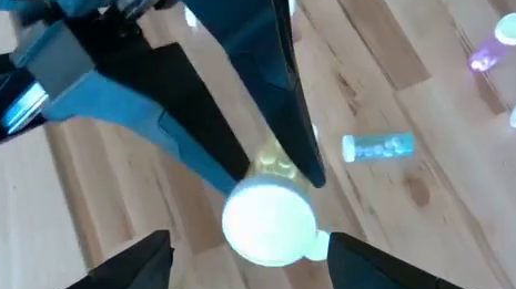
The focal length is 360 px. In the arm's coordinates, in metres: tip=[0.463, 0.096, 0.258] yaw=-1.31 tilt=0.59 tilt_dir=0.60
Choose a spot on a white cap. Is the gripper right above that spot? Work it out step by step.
White cap: at (514, 32)
Going straight down, the gripper lands at: (259, 249)
Offset right in the image ≈ 0.196 m
Offset up in the image ≈ 0.186 m
Image right, in the arm's axes = (cos(yaw), sin(yaw)) = (cos(-1.31), sin(-1.31)) = (0.258, -0.966)
Image up, in the arm's axes = (-sin(yaw), cos(yaw)) = (0.966, 0.258)
Move = offset right × image right + offset up × image up = 0.196 × (0.258, -0.966) + 0.186 × (0.966, 0.258) = (0.230, -0.141) m
Goal = tip + move = (0.463, 0.096) + (0.230, -0.141) = (0.693, -0.045) m
Distance to move = √(0.230² + (-0.141)²) = 0.270 m
Lined up (within 0.02 m)? 0.270 ≥ 0.02, so no
